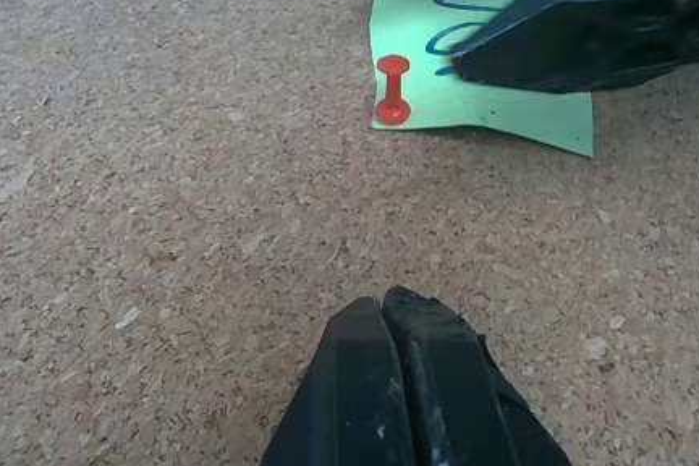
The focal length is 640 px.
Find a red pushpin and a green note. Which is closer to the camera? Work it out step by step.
Red pushpin: pixel (392, 109), depth ~ 13.7 cm
Green note: pixel (410, 25), depth ~ 15.9 cm
Depths: 13.7 < 15.9
Closer to the camera: red pushpin
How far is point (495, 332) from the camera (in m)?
0.11
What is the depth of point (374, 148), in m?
0.13
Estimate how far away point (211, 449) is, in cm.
9.2
